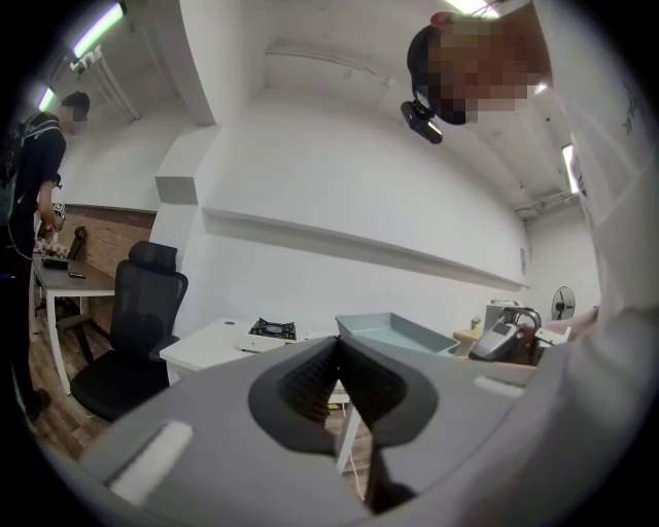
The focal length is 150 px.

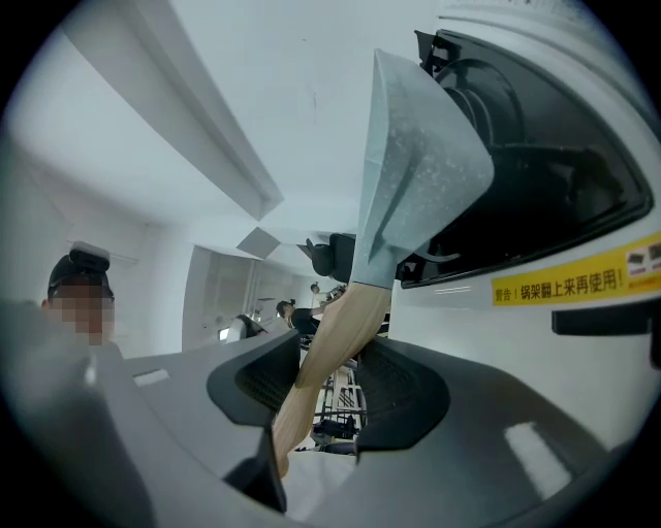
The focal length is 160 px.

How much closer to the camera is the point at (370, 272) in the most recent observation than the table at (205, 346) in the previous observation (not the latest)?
397 millimetres
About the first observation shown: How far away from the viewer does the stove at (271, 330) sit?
648 millimetres
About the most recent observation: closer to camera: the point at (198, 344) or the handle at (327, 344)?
the handle at (327, 344)
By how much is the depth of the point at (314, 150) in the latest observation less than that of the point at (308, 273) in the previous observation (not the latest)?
586 millimetres
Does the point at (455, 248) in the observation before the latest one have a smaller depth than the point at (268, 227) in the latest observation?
no
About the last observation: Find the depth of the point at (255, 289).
3219 millimetres
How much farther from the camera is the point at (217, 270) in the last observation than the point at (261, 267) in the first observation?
1177 millimetres
